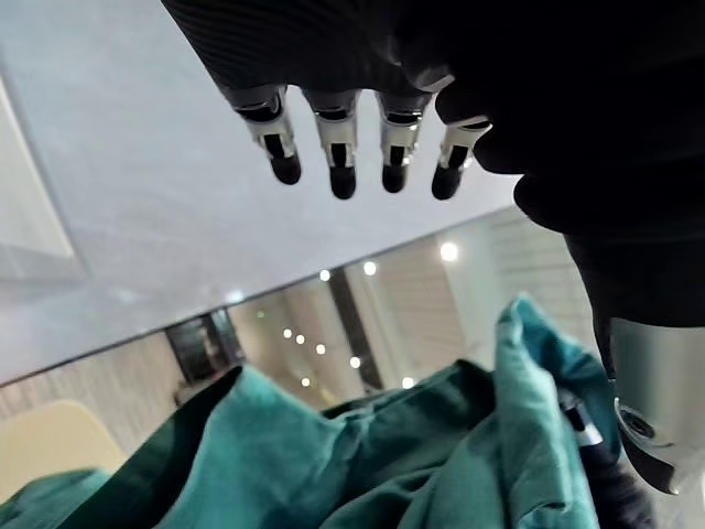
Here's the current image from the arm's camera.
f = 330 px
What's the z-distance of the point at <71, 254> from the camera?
about 51.9 cm
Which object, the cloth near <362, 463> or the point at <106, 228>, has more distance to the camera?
the point at <106, 228>
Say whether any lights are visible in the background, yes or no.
Yes, several bright lights.
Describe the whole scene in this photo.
A black robotic hand with metallic finger joints and dark fingertips hangs in from the top of the tilted view, near a crumpled teal-green fabric that fills the bottom. Behind them are a pale grey surface and an indoor space with several bright round lights.
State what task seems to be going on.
A robot appears to be handling a piece of green fabric.
